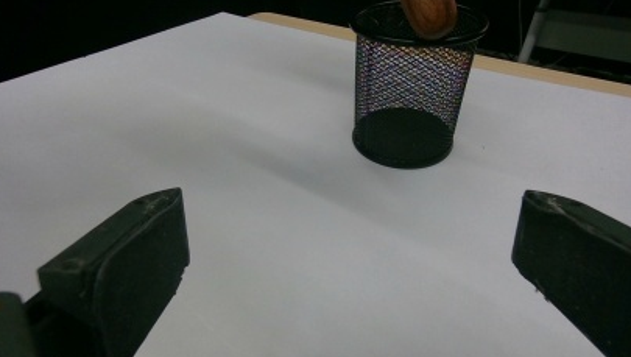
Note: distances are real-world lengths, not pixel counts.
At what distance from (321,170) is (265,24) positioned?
0.372 m

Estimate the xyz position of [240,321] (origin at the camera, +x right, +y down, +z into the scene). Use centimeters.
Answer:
(-3.8, 7.3, 17.3)

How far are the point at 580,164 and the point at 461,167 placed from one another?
3.49 inches

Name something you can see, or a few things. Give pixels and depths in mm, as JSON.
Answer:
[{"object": "cup", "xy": [410, 86], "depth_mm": 216}]

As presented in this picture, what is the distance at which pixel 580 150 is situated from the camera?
0.264 m

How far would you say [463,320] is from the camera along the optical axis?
0.549 feet

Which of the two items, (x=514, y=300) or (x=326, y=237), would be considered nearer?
(x=514, y=300)

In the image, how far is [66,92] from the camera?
1.258 ft

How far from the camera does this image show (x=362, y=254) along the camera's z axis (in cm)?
20.0

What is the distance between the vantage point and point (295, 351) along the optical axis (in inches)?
6.34

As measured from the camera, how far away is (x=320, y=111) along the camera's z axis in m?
0.327

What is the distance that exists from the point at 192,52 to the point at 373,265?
0.398 meters

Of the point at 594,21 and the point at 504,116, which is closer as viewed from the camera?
the point at 504,116

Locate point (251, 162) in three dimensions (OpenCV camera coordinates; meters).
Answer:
(-0.051, -0.013, 0.272)

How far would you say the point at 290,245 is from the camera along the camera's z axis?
208mm

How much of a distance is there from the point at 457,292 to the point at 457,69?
13.7cm

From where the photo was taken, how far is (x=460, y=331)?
0.537ft

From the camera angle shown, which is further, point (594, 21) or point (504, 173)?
point (594, 21)
